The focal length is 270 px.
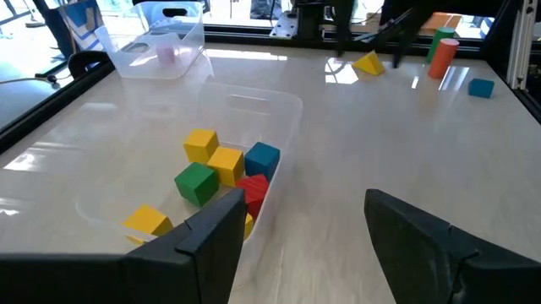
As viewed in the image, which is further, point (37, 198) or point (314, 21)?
point (314, 21)

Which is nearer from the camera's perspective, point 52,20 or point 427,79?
point 427,79

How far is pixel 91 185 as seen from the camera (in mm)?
315

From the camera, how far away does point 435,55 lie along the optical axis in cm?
47.5

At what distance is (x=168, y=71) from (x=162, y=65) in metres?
0.01

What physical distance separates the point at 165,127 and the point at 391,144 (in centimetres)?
31.5

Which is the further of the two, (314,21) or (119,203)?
(314,21)

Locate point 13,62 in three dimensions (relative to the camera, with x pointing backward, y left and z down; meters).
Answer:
(-2.629, 2.508, -0.895)

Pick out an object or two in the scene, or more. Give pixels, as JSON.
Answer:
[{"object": "clear bin", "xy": [279, 106]}]

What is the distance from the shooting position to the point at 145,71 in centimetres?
49.1

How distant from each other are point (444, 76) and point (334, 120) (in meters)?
0.25

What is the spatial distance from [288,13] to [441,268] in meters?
0.69

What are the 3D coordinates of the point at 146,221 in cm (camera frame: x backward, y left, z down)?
(-24.0, 11.1, 5.9)

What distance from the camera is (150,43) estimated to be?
1.515 feet

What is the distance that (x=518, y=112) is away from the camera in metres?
0.41

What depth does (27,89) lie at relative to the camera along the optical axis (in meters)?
2.30

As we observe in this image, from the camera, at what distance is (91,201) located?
0.978ft

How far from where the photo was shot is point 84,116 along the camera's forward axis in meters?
0.41
